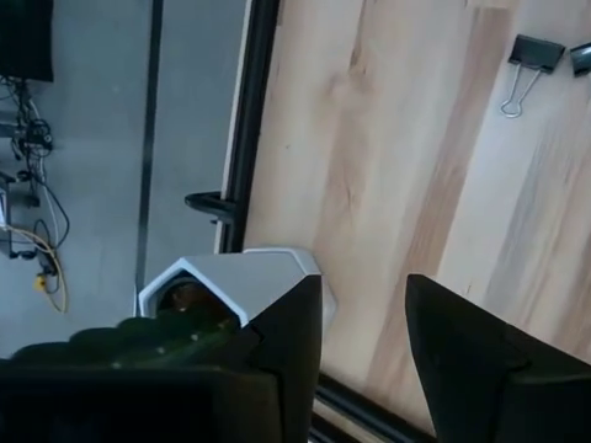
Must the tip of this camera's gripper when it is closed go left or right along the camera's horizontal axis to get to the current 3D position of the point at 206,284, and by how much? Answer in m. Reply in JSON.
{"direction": "left", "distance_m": 0.089}

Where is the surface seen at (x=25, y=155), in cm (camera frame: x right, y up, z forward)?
(-154.2, 37.7, 241.2)

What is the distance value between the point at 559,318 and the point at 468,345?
11.47 inches

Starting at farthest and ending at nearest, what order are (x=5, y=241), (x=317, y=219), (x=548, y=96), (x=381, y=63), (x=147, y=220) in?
(x=5, y=241) > (x=147, y=220) > (x=317, y=219) > (x=381, y=63) > (x=548, y=96)

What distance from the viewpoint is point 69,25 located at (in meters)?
2.11

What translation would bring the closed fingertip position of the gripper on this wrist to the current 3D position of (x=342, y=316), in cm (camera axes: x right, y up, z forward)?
(3.0, -7.9, 30.4)

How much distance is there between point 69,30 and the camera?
2.12 meters

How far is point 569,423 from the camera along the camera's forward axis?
1.65 inches

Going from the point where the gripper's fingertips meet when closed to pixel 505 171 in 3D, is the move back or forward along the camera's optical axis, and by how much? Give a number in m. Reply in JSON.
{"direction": "forward", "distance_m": 0.194}

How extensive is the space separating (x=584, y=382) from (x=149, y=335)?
292 mm

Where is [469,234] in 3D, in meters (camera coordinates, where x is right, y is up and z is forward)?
(0.147, -0.011, 0.324)

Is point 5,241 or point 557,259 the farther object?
point 5,241

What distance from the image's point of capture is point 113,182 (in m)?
2.11

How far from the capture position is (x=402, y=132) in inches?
13.65

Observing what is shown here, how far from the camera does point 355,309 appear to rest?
0.40 meters

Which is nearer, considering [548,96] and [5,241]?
[548,96]

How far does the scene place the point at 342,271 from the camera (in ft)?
1.32

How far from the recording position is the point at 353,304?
0.40 metres

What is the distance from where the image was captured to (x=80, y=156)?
2.24 meters

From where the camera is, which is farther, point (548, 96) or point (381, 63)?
point (381, 63)

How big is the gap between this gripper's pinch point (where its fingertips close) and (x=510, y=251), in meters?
0.25

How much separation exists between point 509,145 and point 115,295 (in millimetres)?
2328

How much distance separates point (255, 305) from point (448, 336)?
0.816 ft

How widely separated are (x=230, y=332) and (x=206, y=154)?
1.44 meters

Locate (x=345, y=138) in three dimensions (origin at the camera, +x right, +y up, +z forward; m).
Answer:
(0.048, 0.080, 0.381)

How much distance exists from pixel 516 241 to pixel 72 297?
2.76m

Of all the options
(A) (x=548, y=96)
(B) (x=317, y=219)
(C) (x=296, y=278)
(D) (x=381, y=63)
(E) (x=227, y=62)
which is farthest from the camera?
(E) (x=227, y=62)
